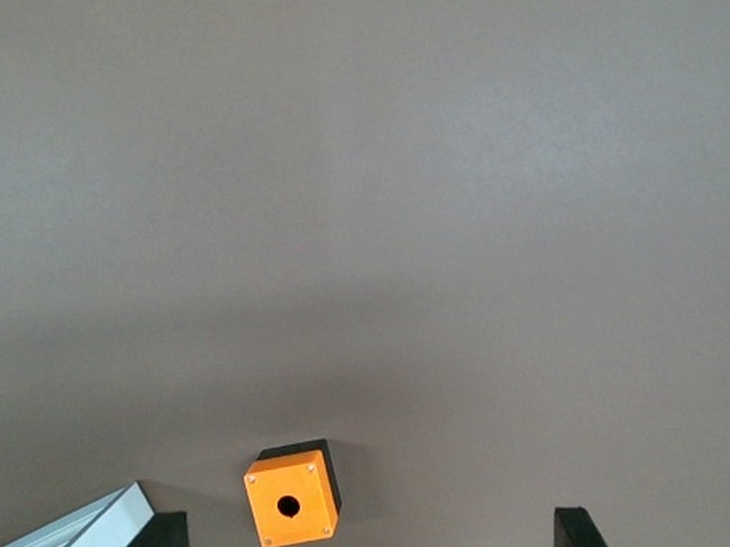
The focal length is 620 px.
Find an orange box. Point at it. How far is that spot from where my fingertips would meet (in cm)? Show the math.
Where the fingertips would meet: at (372, 518), depth ≈ 16.4 cm
Orange box: at (289, 483), depth ≈ 59.7 cm
Forward = object depth - fingertip depth = 59.7 - 16.4 = 43.3 cm
Right of the fingertips ≈ -10.8 cm
Down from the fingertips ≈ 12.4 cm
Straight-line distance = √(forward² + right² + down²) = √(43.3² + (-10.8)² + 12.4²) = 46.3 cm
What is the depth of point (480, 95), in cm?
59.0
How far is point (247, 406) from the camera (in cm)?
64.8
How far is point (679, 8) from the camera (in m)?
0.570
